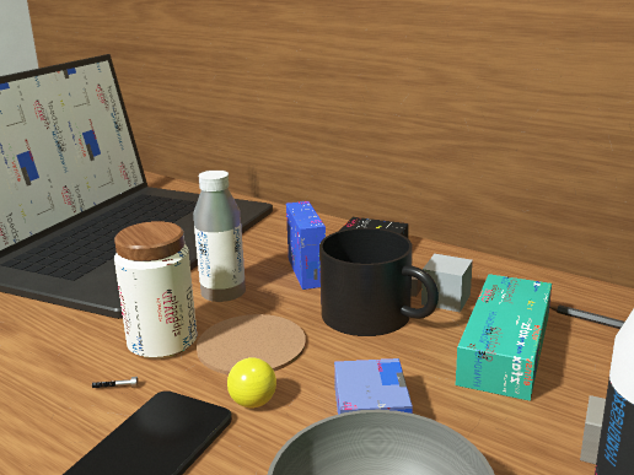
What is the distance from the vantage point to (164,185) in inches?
43.35

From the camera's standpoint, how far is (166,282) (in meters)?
0.605

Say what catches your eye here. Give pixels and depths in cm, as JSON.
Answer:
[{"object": "laptop", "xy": [42, 182], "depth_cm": 88.5}, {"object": "bottle", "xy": [219, 239], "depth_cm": 70.8}, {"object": "coaster", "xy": [251, 340], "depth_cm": 65.4}]

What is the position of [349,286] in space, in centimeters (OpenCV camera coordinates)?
(3.1, 4.6, 64.5)

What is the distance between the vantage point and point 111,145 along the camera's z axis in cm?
99.6

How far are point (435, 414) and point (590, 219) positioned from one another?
57.4 cm

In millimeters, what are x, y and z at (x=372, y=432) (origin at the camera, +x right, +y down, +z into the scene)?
(39, 135, 480)

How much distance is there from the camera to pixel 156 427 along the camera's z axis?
533 millimetres

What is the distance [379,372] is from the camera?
55.5 cm

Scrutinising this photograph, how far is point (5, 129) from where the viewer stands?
0.838 m

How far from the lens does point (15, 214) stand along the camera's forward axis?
0.847 meters

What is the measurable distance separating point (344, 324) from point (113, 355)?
218 mm

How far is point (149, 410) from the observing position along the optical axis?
553 millimetres

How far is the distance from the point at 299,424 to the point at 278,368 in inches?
3.07

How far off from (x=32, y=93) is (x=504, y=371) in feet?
2.199
